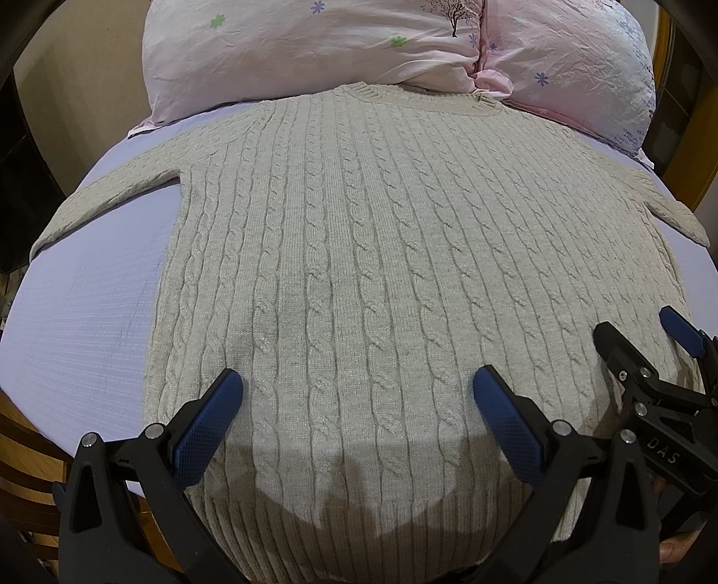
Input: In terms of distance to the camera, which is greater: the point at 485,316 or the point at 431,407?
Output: point at 485,316
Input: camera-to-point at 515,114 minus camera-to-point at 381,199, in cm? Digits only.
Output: 13.2
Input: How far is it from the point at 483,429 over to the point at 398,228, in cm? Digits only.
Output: 11.4
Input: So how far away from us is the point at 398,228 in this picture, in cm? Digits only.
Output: 15.6
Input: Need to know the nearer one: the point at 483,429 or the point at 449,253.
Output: point at 483,429
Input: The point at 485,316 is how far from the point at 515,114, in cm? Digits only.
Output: 37.1
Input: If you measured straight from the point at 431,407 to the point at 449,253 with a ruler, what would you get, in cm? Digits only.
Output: 8.3
